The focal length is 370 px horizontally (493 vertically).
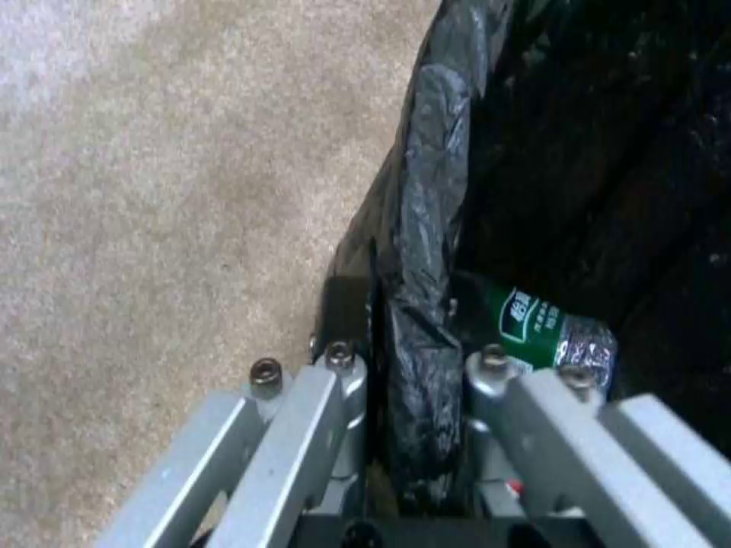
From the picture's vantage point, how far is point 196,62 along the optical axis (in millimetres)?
355

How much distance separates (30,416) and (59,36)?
0.240 m

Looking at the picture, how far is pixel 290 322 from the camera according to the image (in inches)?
12.88

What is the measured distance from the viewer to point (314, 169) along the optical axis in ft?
1.211

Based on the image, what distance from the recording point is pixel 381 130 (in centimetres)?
40.7

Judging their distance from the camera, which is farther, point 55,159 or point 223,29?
point 223,29

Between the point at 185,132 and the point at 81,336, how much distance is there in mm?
154

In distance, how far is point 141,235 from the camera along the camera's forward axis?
11.95 inches

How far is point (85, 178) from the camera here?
0.299 metres

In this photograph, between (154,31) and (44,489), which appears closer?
(44,489)

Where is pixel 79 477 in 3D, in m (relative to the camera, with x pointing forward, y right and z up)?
(0.256, -0.199, -0.107)

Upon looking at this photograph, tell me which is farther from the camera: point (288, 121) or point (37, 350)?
point (288, 121)

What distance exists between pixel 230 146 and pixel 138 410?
18.6 centimetres

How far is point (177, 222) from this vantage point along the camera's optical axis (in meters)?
0.315

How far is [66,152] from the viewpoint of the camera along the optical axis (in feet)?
0.981

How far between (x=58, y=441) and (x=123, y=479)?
47 mm

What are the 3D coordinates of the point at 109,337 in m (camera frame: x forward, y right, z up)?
(0.280, -0.194, -0.037)

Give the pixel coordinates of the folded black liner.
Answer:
(419,304)

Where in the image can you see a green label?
(545,332)
